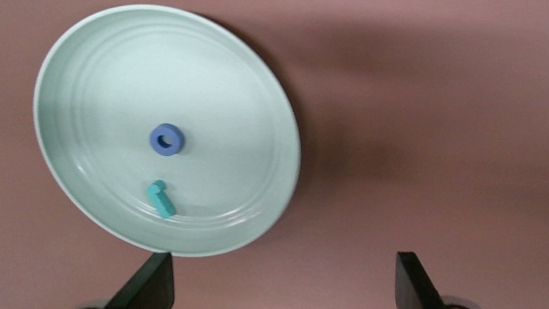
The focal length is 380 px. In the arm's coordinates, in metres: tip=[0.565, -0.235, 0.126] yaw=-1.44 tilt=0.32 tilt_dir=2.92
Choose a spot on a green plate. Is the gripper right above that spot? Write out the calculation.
Green plate: at (243, 65)
Where the gripper would land: (315, 134)
Error right in the picture ~ -0.050 m
Error up in the picture ~ 0.053 m
Picture right, in the arm's axes = (cos(yaw), sin(yaw)) = (cos(-1.44), sin(-1.44)) = (0.130, -0.991)
Picture up, in the arm's axes = (-sin(yaw), cos(yaw)) = (0.991, 0.130)
Move = error right * picture right + error up * picture up = -0.050 * (0.130, -0.991) + 0.053 * (0.991, 0.130) = (0.046, 0.056) m
Goal = tip + move = (0.565, -0.235) + (0.046, 0.056) = (0.611, -0.179) m
Distance to move = sqrt(0.046**2 + 0.056**2) = 0.072 m
Lined up (within 0.02 m)? 0.072 >= 0.02, so no
